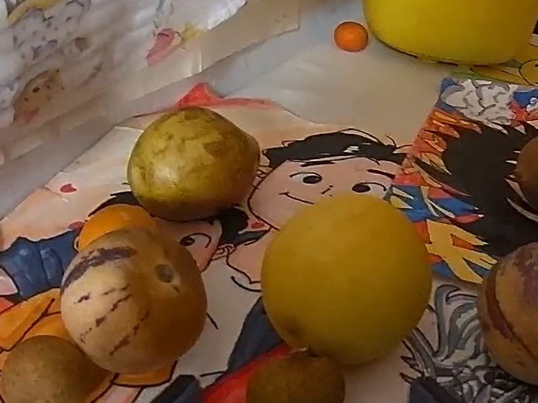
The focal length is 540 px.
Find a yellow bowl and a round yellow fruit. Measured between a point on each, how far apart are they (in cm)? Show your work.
Yellow bowl: at (430, 13), depth ~ 42.9 cm
Round yellow fruit: at (346, 273), depth ~ 16.1 cm
Offset across the image ~ 24.2 cm
Depth offset = 42.9 - 16.1 = 26.8 cm
Distance = sqrt(offset across the image**2 + depth offset**2) = sqrt(24.2**2 + 26.8**2) = 36.1 cm
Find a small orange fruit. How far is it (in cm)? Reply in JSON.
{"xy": [350, 35], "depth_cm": 49.1}
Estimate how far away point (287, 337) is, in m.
0.169
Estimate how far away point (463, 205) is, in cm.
27.4
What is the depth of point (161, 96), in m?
0.325
